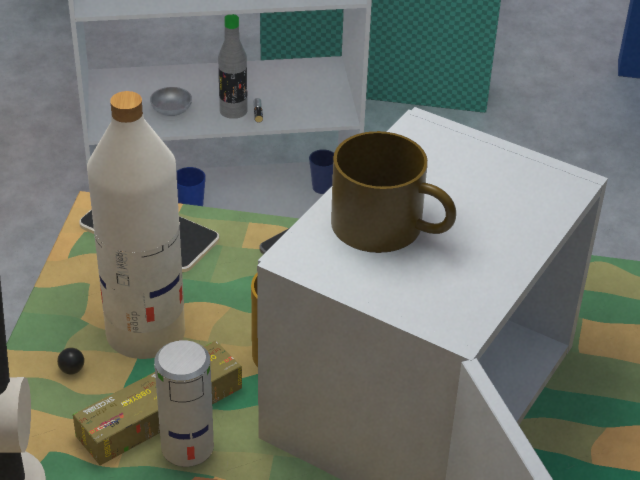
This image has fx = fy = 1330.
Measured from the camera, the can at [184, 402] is 127 cm away.
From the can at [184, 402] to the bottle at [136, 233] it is 18 cm.
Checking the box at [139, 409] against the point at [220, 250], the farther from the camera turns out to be the point at [220, 250].
